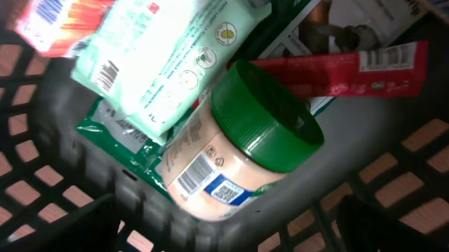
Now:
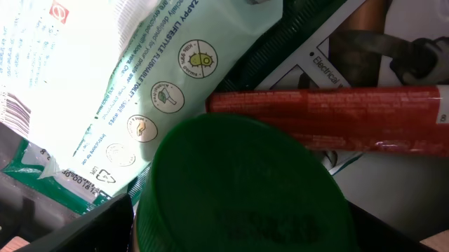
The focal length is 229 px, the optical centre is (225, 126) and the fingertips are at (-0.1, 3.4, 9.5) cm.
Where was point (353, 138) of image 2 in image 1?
[316, 84]
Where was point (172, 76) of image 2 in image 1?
[210, 44]
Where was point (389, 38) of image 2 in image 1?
[332, 25]
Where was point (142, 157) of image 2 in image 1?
[185, 101]
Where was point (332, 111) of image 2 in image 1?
[302, 68]
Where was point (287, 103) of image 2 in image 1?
[276, 65]
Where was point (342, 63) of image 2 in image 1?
[307, 41]
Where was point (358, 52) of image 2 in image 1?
[315, 34]
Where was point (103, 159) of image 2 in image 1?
[159, 103]
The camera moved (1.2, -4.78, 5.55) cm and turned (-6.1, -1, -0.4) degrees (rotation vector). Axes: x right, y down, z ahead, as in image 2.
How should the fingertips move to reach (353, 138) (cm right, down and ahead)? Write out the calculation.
Same point in image 1: (316, 84)
Lens distortion: small
Corrected for the turn = (316, 84) rotated by (6.1, 1, 0.4) degrees = (323, 58)
Disparity in y = 58 - 138 = -80 px
Pixels from centre = 58 - 126 = -68 px
Depth = (focal length · move down - pixels from centre · move ahead) / disparity = (229 · (-4.78) - (-68) · 5.55) / (-80) = (-1094.62 - (-377.4)) / (-80) = -717.22 / (-80) = 9.0 cm
Right of the camera = (x - centre x) · depth / focal length = (353 - 225) · 9.0 / 229 = 5.0 cm
Down from the camera = (y - centre y) · depth / focal length = (138 - 126) · 9.0 / 229 = 0.5 cm
Offset = (right, down, depth) - fingertips = (5.0, 0.5, 9.0) - (-0.1, 3.4, 9.5) = (5.1, -2.9, -0.5) cm
If I closed now, would that point be between the fingertips? no
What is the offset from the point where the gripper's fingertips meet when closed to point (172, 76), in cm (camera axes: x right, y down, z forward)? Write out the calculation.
Same point in image 1: (210, 44)
Lens distortion: small
Corrected for the turn = (210, 44) rotated by (6.1, 1, 0.4) degrees = (214, 15)
Disparity in y = 15 - 76 = -61 px
Pixels from centre = 15 - 126 = -111 px
Depth = (focal length · move down - pixels from centre · move ahead) / disparity = (229 · (-4.78) - (-111) · 5.55) / (-61) = (-1094.62 - (-616.05)) / (-61) = -478.57 / (-61) = 7.8 cm
Right of the camera = (x - centre x) · depth / focal length = (172 - 225) · 7.8 / 229 = -1.8 cm
Down from the camera = (y - centre y) · depth / focal length = (76 - 126) · 7.8 / 229 = -1.7 cm
Offset = (right, down, depth) - fingertips = (-1.8, -1.7, 7.8) - (-0.1, 3.4, 9.5) = (-1.7, -5.1, -1.7) cm
If I closed now, would that point be between the fingertips? no
